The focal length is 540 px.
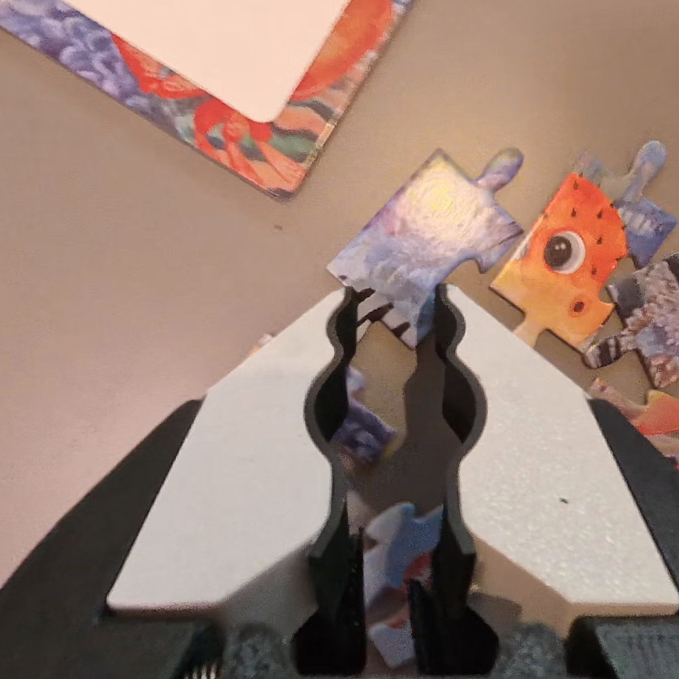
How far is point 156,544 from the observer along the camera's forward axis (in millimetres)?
72

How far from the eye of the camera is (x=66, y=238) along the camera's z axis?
0.528 ft

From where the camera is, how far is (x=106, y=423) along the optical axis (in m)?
0.16

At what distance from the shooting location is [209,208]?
6.21 inches

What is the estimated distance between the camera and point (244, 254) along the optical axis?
158mm

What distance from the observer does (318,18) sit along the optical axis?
153 millimetres

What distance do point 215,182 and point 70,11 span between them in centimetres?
6.0

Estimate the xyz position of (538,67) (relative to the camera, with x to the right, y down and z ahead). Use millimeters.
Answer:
(57, -77, 149)

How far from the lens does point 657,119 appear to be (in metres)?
0.15

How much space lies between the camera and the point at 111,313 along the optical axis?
0.16m

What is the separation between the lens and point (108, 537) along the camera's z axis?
0.242ft

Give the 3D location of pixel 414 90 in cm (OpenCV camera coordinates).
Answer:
(2.2, -7.0, 15.2)

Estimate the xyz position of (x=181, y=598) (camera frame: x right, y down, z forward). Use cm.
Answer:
(-1.8, 3.1, 6.5)
